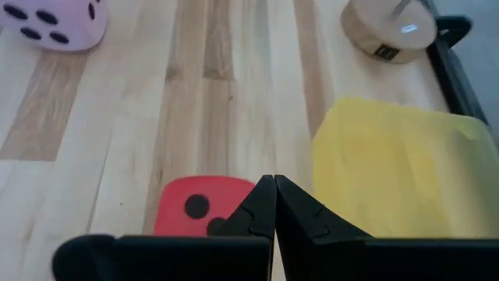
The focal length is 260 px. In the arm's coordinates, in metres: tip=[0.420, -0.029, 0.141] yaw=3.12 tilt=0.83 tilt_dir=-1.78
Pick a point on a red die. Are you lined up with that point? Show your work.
Red die: at (201, 199)
Spot straight below the gripper: (229, 228)
Offset right in the image ≈ -0.030 m
Offset up in the image ≈ 0.009 m
Image right, in the arm's axes = (cos(yaw), sin(yaw)) = (cos(3.12), sin(3.12)) = (-1.000, 0.022)
Image up, in the arm's axes = (-sin(yaw), cos(yaw)) = (-0.022, -1.000)
Move = offset right × image right + offset up × image up = -0.030 × (-1.000, 0.022) + 0.009 × (-0.022, -1.000) = (0.030, -0.010) m
New position = tip + move = (0.420, -0.029) + (0.030, -0.010) = (0.450, -0.039) m
Length of the move = √(0.030² + (-0.010)²) = 0.032 m
Lined up (within 0.02 m)? 0.032 ≥ 0.02, so no
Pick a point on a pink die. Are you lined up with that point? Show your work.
Pink die: at (61, 24)
Spot straight below the gripper: (229, 228)
Offset right in the image ≈ -0.182 m
Offset up in the image ≈ 0.181 m
Image right, in the arm's axes = (cos(yaw), sin(yaw)) = (cos(3.12), sin(3.12)) = (-1.000, 0.022)
Image up, in the arm's axes = (-sin(yaw), cos(yaw)) = (-0.022, -1.000)
Move = offset right × image right + offset up × image up = -0.182 × (-1.000, 0.022) + 0.181 × (-0.022, -1.000) = (0.178, -0.185) m
New position = tip + move = (0.420, -0.029) + (0.178, -0.185) = (0.598, -0.214) m
Length of the move = √(0.178² + (-0.185)²) = 0.257 m
Lined up (within 0.02 m)? 0.257 ≥ 0.02, so no
